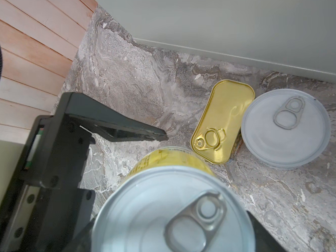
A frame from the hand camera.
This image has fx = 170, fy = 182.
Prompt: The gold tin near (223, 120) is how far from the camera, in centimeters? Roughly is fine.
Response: Estimated at 21 centimeters.

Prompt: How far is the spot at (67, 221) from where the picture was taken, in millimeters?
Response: Looks like 144 millimeters.

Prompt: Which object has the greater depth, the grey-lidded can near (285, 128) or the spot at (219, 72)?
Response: The spot at (219, 72).

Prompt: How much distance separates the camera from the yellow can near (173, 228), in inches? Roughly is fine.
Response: I'd say 3 inches.

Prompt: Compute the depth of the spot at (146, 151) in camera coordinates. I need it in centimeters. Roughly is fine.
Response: 33 centimeters.

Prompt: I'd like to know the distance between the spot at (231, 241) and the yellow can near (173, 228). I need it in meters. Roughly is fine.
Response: Best guess: 0.03 meters.

